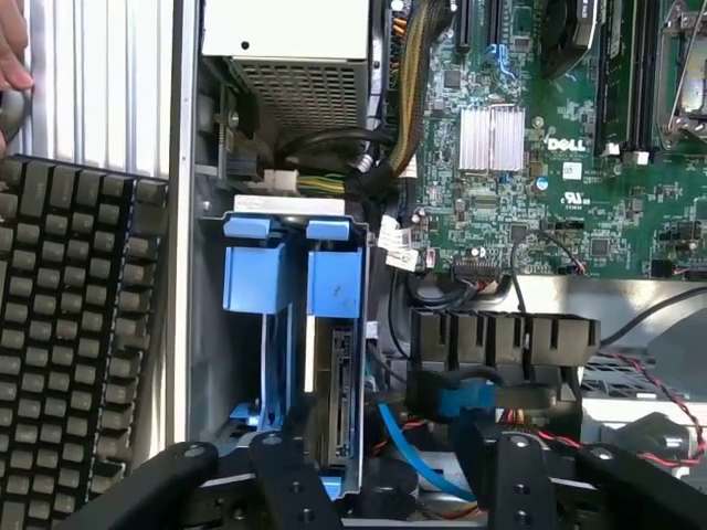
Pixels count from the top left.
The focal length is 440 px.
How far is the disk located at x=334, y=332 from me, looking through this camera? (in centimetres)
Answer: 18.3 centimetres.
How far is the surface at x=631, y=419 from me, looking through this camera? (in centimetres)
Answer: 23.4 centimetres.
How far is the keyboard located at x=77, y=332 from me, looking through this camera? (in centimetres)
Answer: 30.8 centimetres.
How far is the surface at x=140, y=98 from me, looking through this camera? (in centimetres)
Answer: 33.7 centimetres.
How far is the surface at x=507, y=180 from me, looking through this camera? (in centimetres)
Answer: 30.1 centimetres.
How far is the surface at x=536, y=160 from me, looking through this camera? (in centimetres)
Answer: 30.7 centimetres.
